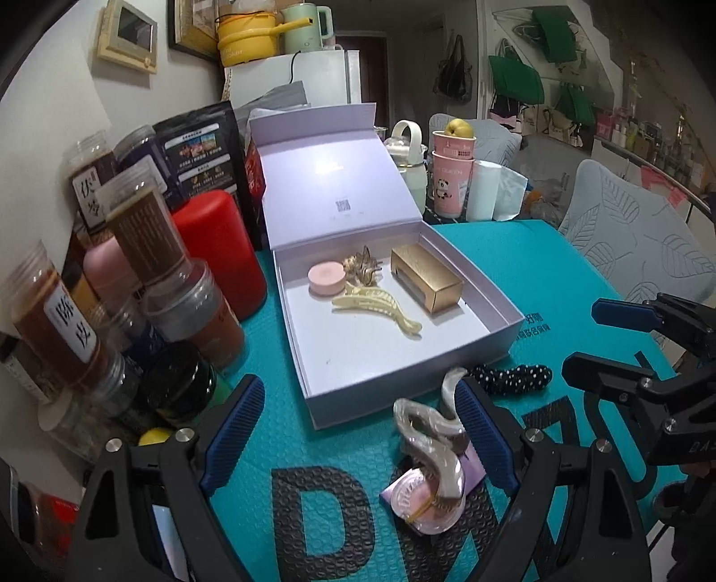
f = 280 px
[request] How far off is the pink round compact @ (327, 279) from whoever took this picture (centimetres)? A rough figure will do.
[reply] The camera is 34 cm from the pink round compact @ (327, 279).
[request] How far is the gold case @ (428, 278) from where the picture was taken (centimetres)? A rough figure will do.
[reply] Maybe 31 cm.
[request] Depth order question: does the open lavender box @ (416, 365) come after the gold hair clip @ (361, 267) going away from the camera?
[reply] no
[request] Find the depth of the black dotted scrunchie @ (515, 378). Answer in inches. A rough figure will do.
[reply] 9 in.
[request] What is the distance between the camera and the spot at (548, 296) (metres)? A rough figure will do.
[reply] Somewhere near 0.33 m.
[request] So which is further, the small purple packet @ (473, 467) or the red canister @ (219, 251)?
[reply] That would be the red canister.
